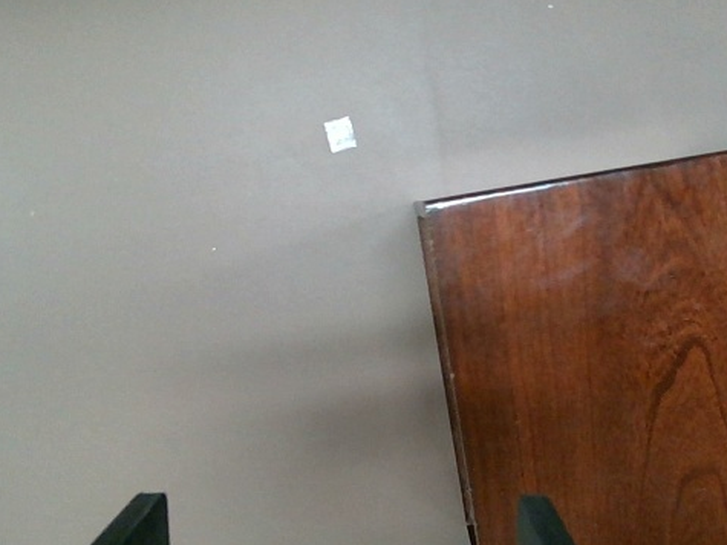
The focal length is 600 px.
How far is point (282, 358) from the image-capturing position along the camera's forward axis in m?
0.598

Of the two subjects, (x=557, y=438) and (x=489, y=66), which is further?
(x=489, y=66)

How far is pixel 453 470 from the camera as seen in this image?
0.603 metres

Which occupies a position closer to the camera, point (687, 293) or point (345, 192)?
point (687, 293)

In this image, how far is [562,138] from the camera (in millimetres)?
563

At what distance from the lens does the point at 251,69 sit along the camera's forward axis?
1.864 feet

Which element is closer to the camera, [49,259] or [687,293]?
[687,293]

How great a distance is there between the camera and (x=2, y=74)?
58.0 cm

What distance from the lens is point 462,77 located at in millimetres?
561

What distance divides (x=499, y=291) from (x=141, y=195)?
381 millimetres

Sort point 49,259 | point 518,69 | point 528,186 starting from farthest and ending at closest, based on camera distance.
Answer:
point 49,259 → point 518,69 → point 528,186

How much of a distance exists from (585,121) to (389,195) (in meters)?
0.199

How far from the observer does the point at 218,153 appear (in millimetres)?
579

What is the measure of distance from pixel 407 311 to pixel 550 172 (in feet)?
0.632

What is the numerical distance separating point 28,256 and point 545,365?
0.508 metres

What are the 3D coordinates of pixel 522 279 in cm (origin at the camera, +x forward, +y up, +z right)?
(37.1, -0.4, 10.0)

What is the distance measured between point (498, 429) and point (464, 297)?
9.1 cm

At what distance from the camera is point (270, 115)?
57.2cm

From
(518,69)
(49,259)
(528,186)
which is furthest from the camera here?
(49,259)

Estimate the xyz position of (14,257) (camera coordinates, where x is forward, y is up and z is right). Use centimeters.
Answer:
(59.9, 1.4, -34.8)

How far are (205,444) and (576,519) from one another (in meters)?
0.378

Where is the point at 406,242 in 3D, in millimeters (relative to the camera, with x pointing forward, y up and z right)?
(580, 29, 42)

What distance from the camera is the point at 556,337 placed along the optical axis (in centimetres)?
37.5
